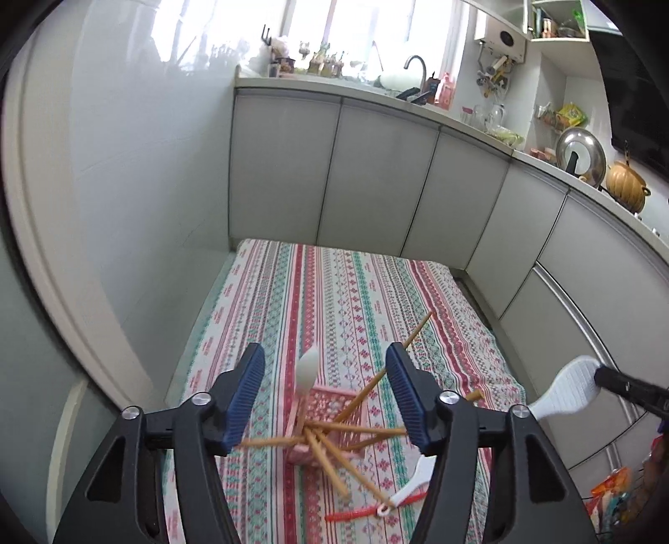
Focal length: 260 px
The spot at (290,96) — depth (centimeters)? No need to be exact. Tell me briefly.
=> Approximately 76 centimetres.
The spot at (211,78) — depth (centimeters)? No need to be exact. Tell me briefly.
=> Maybe 51 centimetres.
Would you say the spot at (288,275) or the spot at (233,109) is farther from the camera? Answer in a sentence.
=> The spot at (233,109) sits farther back.
Depth reading at the spot at (275,429) (centimeters)? No need to be exact. Tell me briefly.
=> Around 30 centimetres.
the spot at (215,425) vs the spot at (198,165), which is further away
Answer in a sentence.
=> The spot at (198,165) is the more distant one.
What's the distance between the spot at (211,78) and the spot at (288,275) (centimeters)? No need to be exact. Answer in a sentence.
=> It comes to 63 centimetres.
From the spot at (215,425), how far is the spot at (275,429) (centimeters)? No need to be exact. Answer in a sentence.
=> My estimate is 28 centimetres.
Any idea how far the spot at (290,96) is from the spot at (233,109) (centimeters)? No need to be exact. Tell me briefly.
=> Straight line: 22 centimetres.
